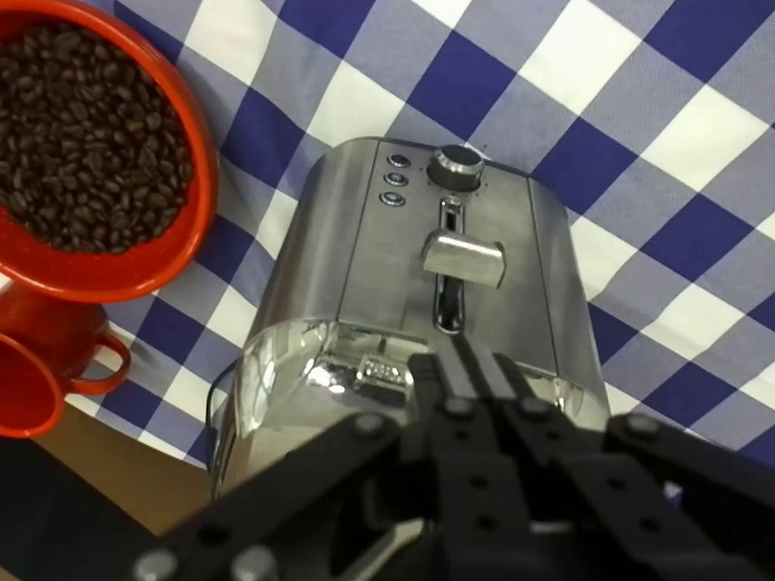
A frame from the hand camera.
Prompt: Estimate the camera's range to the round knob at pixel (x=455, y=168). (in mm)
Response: The camera is 302 millimetres from the round knob at pixel (x=455, y=168).

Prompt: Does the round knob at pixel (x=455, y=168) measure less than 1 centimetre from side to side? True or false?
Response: False

